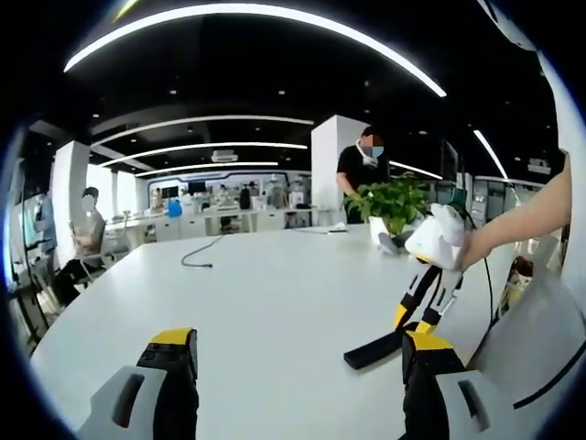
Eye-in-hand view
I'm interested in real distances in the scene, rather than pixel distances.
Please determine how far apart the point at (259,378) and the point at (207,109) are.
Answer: About 3.49m
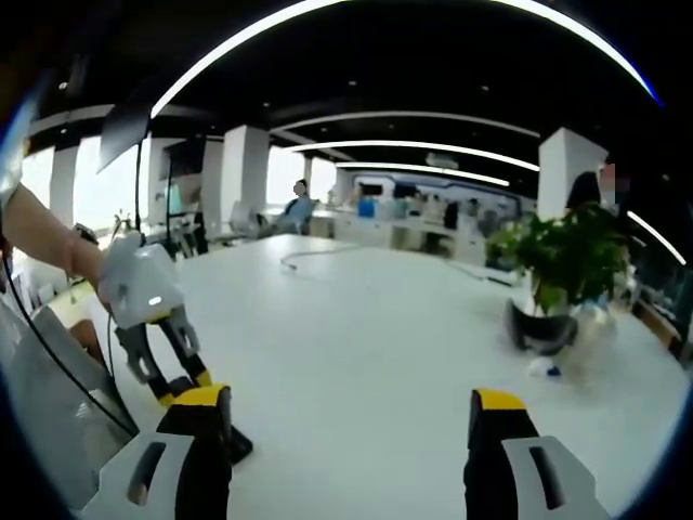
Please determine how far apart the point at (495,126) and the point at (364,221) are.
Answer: About 2.68m
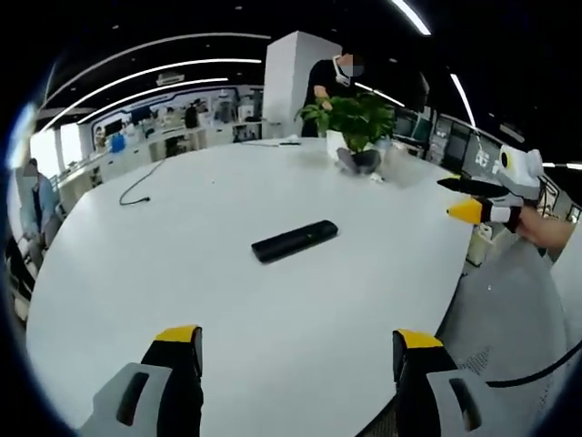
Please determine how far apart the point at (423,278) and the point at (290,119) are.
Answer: About 2.91m
